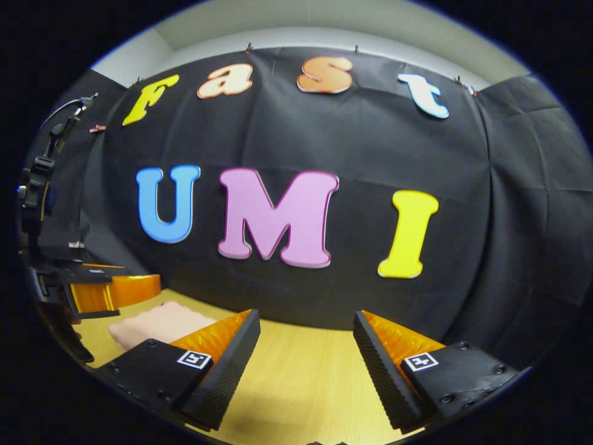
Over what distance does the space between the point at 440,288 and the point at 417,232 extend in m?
0.28

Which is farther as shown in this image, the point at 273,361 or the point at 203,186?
the point at 203,186

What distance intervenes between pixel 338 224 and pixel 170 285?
0.77 meters

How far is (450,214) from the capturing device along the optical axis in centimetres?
49.9

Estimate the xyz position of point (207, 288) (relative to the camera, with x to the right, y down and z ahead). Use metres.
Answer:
(-0.357, 0.294, 0.684)

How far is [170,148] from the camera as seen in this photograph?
58.8cm

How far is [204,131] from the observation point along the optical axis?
0.58 metres

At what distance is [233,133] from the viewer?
57.3 centimetres

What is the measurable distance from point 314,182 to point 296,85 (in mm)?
427

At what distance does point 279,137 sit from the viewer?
1.822 feet

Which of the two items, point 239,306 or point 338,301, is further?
point 239,306

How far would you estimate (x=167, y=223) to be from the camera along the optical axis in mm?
625

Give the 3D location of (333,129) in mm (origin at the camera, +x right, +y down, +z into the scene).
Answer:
(110, -323, 534)

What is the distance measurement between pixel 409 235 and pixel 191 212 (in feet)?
2.34

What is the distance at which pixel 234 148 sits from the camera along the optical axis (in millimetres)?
577

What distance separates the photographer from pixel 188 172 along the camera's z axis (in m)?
0.59

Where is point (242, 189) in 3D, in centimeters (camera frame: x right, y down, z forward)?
(-16.6, -11.5, 58.1)

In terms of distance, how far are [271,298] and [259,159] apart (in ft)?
1.74

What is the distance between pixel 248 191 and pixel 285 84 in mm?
472

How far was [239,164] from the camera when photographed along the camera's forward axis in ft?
1.90

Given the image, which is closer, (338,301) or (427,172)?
(427,172)
